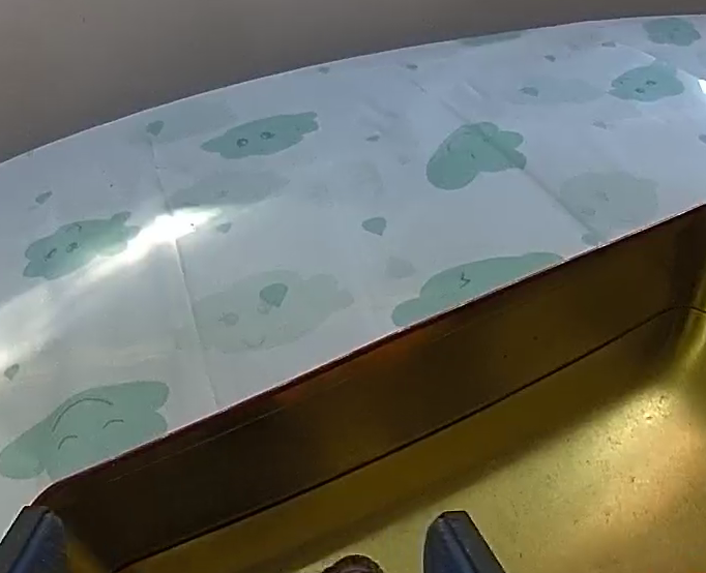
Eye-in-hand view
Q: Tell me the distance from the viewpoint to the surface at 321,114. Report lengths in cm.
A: 37.4 centimetres.
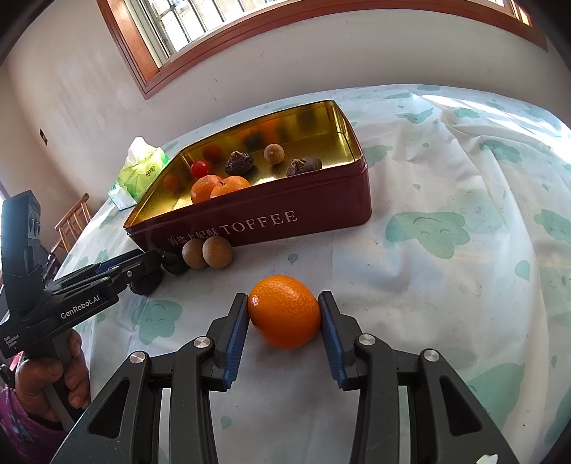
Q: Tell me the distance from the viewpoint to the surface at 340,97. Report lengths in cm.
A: 40.2 centimetres.
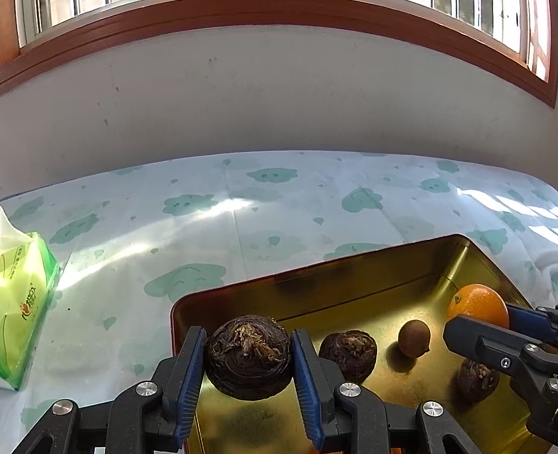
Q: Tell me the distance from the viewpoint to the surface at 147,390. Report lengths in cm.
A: 6.8 centimetres.
